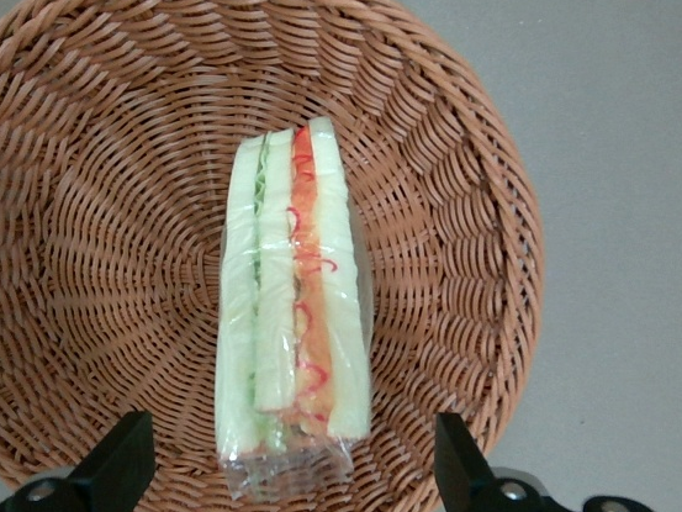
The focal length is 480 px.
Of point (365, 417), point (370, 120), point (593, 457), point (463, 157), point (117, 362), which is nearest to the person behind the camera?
point (365, 417)

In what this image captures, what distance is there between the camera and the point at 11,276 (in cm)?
24.8

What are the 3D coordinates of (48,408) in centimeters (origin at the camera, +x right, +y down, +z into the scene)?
(-15.7, 8.2, 25.1)

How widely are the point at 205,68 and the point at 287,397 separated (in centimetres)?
17.6

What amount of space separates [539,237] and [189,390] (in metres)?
0.20

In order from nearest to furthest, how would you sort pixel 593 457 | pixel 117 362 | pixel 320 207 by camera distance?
pixel 320 207 < pixel 117 362 < pixel 593 457

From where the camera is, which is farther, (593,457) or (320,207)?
(593,457)

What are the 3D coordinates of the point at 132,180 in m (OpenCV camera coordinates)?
(-0.109, -0.039, 0.248)

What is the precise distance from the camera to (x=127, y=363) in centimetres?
26.3

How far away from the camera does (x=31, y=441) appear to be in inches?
9.43

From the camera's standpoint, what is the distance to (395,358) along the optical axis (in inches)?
10.14

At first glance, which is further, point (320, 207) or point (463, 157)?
point (463, 157)

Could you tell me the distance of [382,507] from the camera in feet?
0.76

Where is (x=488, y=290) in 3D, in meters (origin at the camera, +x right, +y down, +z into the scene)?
(0.068, 0.016, 0.222)

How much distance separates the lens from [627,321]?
0.889 ft

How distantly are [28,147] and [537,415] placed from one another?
31.1 centimetres

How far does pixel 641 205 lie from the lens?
26.1 centimetres

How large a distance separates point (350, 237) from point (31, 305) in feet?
0.63

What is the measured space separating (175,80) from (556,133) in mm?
200

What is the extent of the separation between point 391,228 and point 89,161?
0.16 m

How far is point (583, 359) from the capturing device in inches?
10.81

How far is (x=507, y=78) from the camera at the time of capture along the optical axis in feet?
0.83

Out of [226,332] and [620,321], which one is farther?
[620,321]
